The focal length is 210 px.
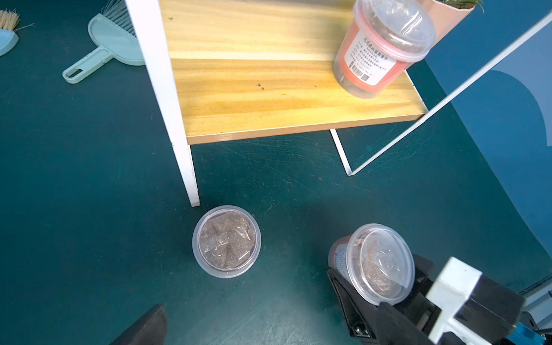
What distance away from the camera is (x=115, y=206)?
0.886 ft

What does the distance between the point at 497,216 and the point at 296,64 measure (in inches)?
21.41

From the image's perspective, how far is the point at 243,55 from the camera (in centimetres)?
21.8

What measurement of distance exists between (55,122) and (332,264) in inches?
16.52

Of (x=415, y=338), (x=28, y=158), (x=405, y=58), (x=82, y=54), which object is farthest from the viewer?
(x=82, y=54)

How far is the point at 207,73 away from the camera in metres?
0.197

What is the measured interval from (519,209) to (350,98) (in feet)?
1.802

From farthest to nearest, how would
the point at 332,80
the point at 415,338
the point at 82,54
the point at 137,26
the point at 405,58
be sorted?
the point at 82,54
the point at 332,80
the point at 405,58
the point at 137,26
the point at 415,338

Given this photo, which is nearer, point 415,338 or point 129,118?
point 415,338

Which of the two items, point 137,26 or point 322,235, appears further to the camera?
point 322,235

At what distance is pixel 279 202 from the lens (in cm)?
33.4

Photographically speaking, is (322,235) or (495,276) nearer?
(322,235)

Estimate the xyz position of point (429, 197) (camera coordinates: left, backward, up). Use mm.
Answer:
(-307, -426, -48)

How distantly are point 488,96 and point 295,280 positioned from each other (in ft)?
2.048

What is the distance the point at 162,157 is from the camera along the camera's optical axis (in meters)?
0.312

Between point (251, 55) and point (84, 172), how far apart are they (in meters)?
0.264

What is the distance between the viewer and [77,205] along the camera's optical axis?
25.9 centimetres

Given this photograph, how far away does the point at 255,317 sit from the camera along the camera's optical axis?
0.263m

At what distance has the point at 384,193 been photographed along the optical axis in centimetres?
39.9

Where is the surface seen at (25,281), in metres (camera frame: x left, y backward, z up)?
(0.279, -0.218, -0.113)

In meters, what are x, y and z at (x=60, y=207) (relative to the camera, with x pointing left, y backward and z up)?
(0.270, -0.254, -0.041)

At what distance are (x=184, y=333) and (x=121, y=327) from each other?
0.228 ft

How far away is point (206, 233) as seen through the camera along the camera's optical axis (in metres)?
0.234
